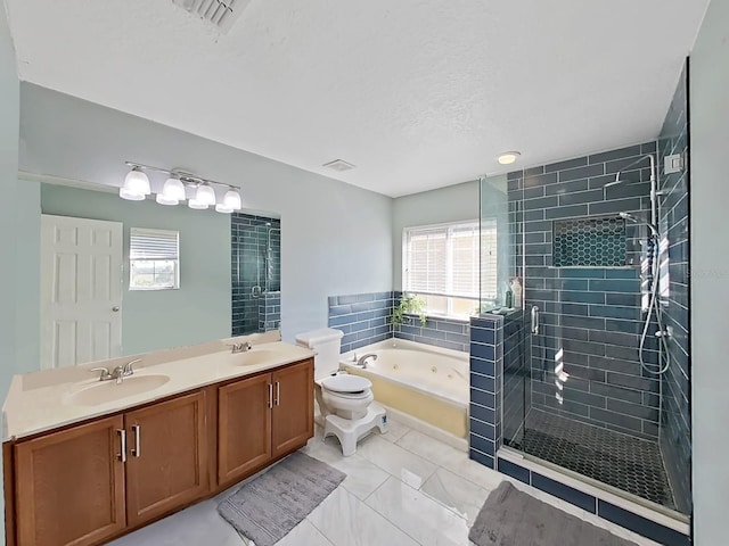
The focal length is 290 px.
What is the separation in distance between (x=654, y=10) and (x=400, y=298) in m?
3.26

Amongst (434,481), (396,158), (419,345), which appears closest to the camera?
(434,481)

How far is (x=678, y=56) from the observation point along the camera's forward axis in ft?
4.50

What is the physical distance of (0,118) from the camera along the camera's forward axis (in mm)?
997

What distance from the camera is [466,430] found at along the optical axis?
2387mm

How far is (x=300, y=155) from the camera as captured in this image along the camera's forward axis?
2574 millimetres

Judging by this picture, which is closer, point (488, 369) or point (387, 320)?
point (488, 369)

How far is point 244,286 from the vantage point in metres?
2.49

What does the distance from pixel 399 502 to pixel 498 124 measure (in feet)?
8.44

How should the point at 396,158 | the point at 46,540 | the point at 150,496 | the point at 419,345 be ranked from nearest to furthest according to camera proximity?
the point at 46,540
the point at 150,496
the point at 396,158
the point at 419,345

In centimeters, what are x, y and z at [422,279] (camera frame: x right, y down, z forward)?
(75, 8, 384)

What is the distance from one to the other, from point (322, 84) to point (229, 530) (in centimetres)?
250

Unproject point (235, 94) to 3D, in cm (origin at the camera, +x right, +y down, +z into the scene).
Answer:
(-74, -102, 168)

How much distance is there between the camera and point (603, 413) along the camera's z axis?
256 cm

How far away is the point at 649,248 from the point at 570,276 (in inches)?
22.8

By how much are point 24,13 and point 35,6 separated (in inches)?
3.0

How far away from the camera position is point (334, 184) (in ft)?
10.7

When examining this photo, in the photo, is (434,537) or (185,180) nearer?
(434,537)

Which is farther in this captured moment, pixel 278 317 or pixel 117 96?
pixel 278 317

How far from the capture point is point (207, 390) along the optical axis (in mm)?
1773

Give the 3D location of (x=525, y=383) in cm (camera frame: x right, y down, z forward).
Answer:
(152, 105, 277)

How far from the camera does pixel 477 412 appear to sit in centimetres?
228

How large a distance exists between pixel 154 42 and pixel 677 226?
9.39 feet
